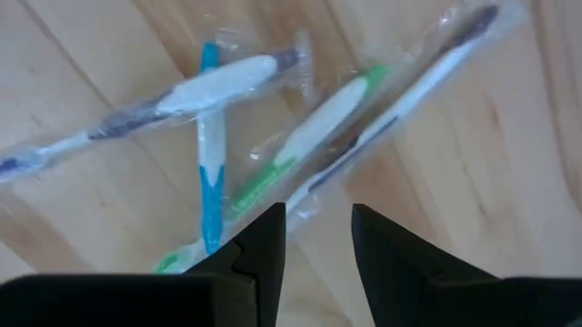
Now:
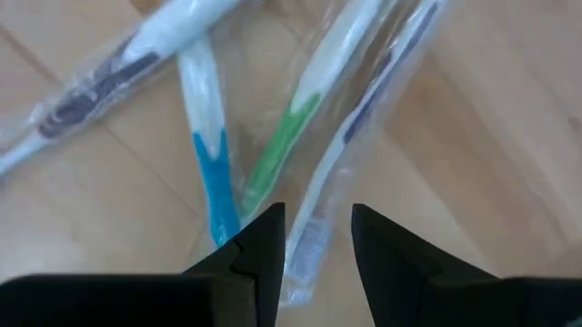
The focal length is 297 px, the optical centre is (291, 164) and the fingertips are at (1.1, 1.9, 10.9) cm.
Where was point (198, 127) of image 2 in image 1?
[204, 162]
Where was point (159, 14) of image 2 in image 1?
[193, 82]
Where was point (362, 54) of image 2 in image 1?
[336, 135]
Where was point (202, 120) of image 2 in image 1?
[208, 158]
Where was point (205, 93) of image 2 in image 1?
[214, 141]
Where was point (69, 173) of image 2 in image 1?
[106, 168]
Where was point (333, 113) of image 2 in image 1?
[300, 174]
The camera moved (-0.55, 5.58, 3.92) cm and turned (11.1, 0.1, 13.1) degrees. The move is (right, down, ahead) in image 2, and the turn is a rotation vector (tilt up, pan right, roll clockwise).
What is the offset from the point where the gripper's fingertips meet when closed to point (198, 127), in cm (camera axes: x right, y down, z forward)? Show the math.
Same point in image 1: (204, 162)
Lens distortion: small
Corrected for the turn = (204, 162) rotated by (-11.1, -0.1, -13.1) degrees = (210, 240)
Parallax in y = 240 - 127 = 113 px
Pixels from centre = 240 - 164 = 76 px
Depth = (focal length × move down - pixels from centre × move ahead) / parallax = (297 × 5.58 - 76 × 3.92) / 113 = (1657.26 - 297.92) / 113 = 1359.34 / 113 = 12.0 cm
Right of the camera = (x - centre x) × depth / focal length = (198 - 291) × 12.0 / 297 = -3.8 cm
Down from the camera = (y - centre y) × depth / focal length = (127 - 164) × 12.0 / 297 = -1.5 cm
From the fingertips = (right, down, depth) - fingertips = (-3.8, -1.5, 12.0) - (1.1, 1.9, 10.9) = (-4.9, -3.4, 1.1) cm
Between the fingers? no
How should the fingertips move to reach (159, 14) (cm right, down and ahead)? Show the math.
Same point in image 1: (193, 82)
Lens distortion: small
Corrected for the turn = (193, 82) rotated by (-11.1, -0.1, -13.1) degrees = (186, 164)
Parallax in y = 164 - 14 = 150 px
Pixels from centre = 164 - 164 = 0 px
Depth = (focal length × move down - pixels from centre × move ahead) / parallax = (297 × 5.58 - 0 × 3.92) / 150 = (1657.26 - 0) / 150 = 1657.26 / 150 = 11.0 cm
Right of the camera = (x - centre x) × depth / focal length = (159 - 291) × 11.0 / 297 = -4.9 cm
Down from the camera = (y - centre y) × depth / focal length = (14 - 164) × 11.0 / 297 = -5.6 cm
From the fingertips = (right, down, depth) - fingertips = (-4.9, -5.6, 11.0) - (1.1, 1.9, 10.9) = (-6.0, -7.5, 0.1) cm
Between the fingers? no
